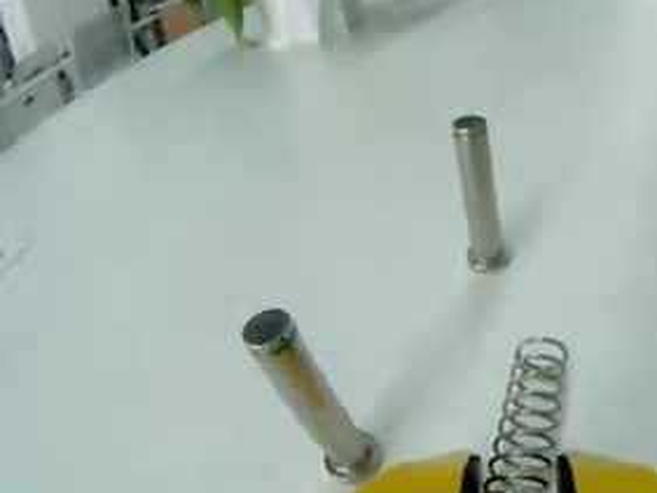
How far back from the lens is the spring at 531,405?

12.7 cm

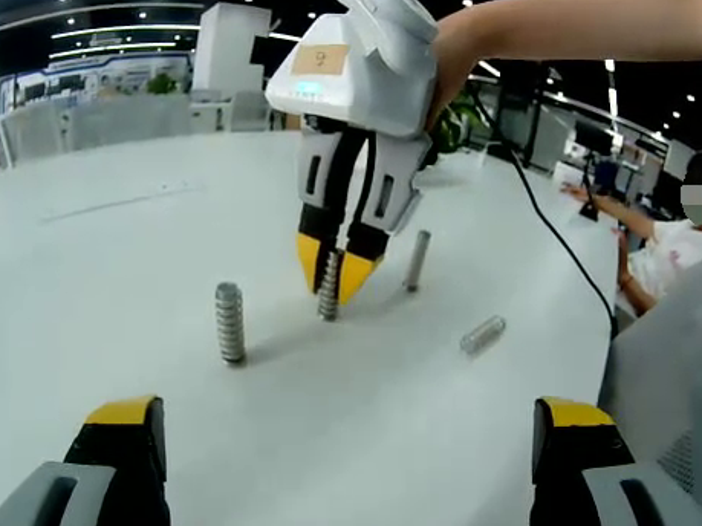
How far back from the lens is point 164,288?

24.4 cm

